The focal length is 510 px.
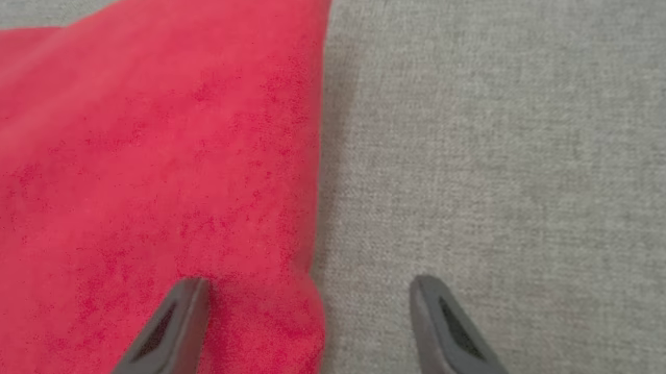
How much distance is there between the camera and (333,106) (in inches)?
5.60

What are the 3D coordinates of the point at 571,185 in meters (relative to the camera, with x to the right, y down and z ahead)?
(0.053, 0.000, 0.114)

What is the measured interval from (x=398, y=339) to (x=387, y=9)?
0.332 ft

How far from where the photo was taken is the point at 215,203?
4.33 inches

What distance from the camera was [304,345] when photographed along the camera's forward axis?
103 millimetres

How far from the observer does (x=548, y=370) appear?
0.095 metres

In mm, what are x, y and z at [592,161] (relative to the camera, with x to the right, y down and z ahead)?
(58, -6, 117)

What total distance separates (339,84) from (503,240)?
0.209 ft

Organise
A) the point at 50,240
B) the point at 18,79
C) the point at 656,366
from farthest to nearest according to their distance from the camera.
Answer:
1. the point at 18,79
2. the point at 50,240
3. the point at 656,366

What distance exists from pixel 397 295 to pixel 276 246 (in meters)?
0.028

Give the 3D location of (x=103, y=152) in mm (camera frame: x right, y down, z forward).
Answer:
(-54, -8, 120)

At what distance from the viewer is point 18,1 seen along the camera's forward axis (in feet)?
0.721

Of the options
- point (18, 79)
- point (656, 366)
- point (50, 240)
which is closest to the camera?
point (656, 366)

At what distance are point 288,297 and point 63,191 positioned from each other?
0.197 ft

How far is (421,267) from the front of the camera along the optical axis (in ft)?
0.368

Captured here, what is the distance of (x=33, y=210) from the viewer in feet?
0.391

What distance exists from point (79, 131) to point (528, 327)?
10.9cm

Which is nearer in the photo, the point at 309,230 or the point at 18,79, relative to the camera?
the point at 309,230

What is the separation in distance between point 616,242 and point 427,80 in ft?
0.204

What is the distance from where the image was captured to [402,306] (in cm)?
10.8

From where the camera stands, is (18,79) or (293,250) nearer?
(293,250)

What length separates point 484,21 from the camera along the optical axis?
14.8cm

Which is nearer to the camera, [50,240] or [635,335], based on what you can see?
[635,335]
